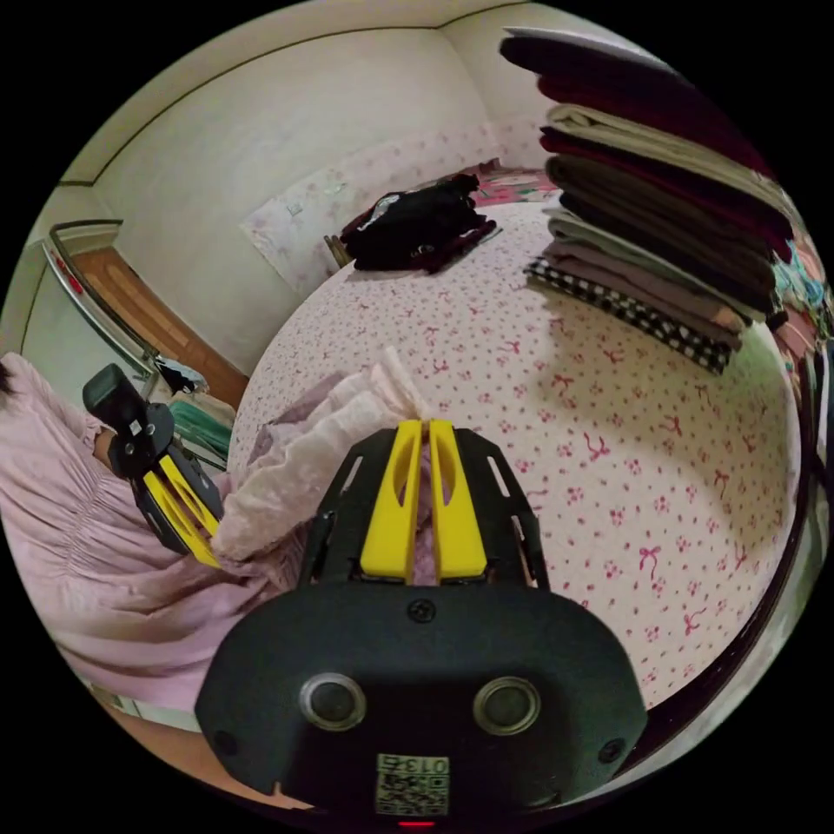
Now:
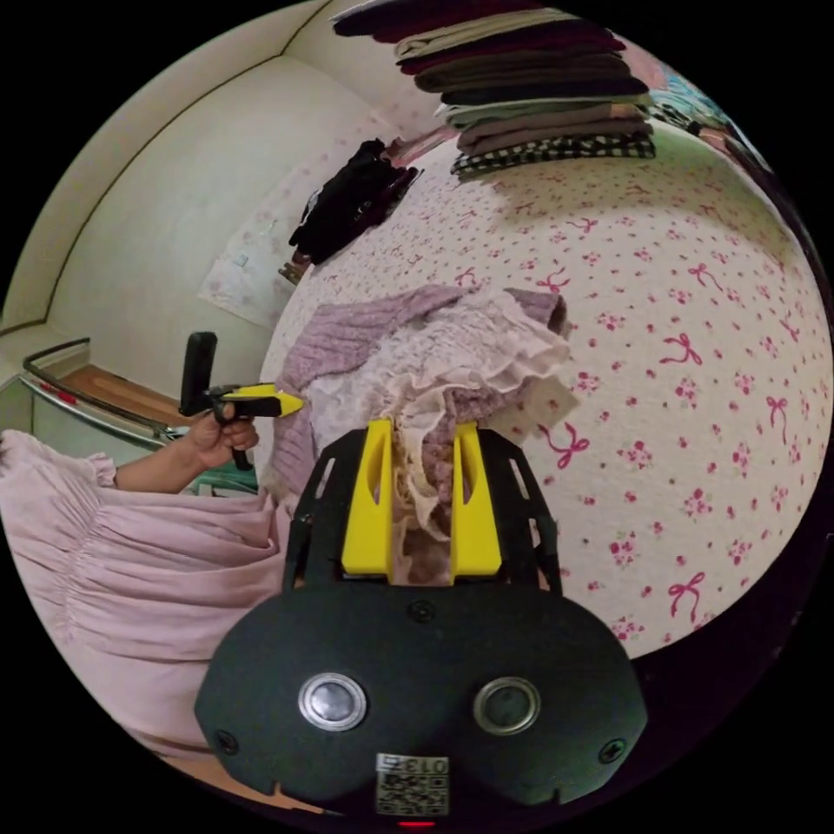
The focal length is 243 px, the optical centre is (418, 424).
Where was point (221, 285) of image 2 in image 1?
[265, 225]
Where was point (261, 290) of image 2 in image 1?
[301, 247]
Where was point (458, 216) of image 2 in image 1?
[501, 339]
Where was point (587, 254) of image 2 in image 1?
[574, 489]
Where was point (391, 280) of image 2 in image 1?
[410, 372]
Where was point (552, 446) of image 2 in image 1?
hidden
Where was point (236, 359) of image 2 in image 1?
[251, 304]
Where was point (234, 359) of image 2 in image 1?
[249, 303]
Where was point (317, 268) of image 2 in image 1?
[357, 274]
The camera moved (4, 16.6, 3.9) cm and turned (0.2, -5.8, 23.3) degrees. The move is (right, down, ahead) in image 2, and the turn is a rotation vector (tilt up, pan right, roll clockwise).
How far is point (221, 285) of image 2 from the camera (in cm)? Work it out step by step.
In image 1: (265, 225)
Lens distortion: too large to triangulate
Estimated depth ≈ 144.5 cm
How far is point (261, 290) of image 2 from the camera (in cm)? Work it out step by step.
In image 1: (301, 247)
Lens distortion: too large to triangulate
Estimated depth ≈ 171.6 cm
